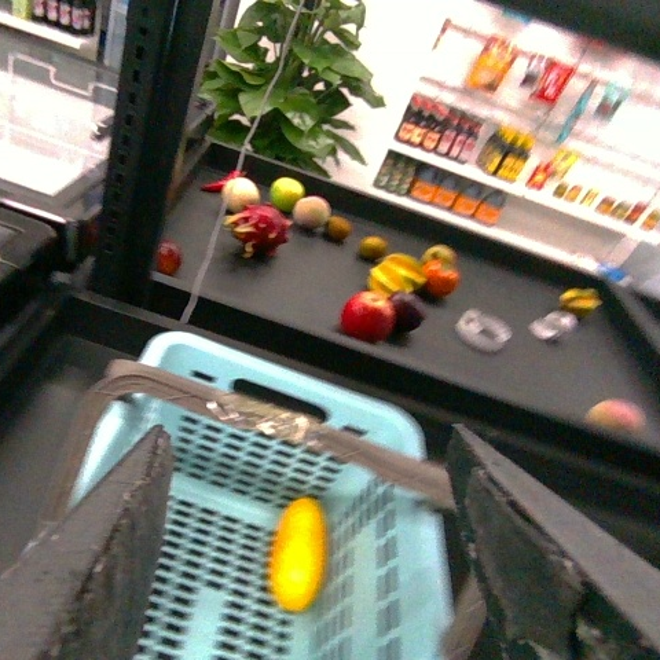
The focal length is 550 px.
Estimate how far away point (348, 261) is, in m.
1.31
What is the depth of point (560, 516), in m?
0.07
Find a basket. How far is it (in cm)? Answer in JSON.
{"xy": [211, 538], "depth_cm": 61.5}
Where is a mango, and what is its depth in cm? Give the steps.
Position in the image: (299, 554)
Endpoints: (298, 498), (298, 612)
Apparent size = 612 - 498 = 114 px
True size: about 11.9 cm
Distance = focal length * true size / apparent size = 550 * 11.9 / 114 = 57.4 cm
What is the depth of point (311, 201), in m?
1.35
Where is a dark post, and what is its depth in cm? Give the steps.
Position in the image: (142, 138)
Endpoints: (111, 139), (177, 153)
Apparent size = sqrt((177 - 111)^2 + (153 - 139)^2) = 67 px
True size: about 8.3 cm
Distance = focal length * true size / apparent size = 550 * 8.3 / 67 = 68.1 cm
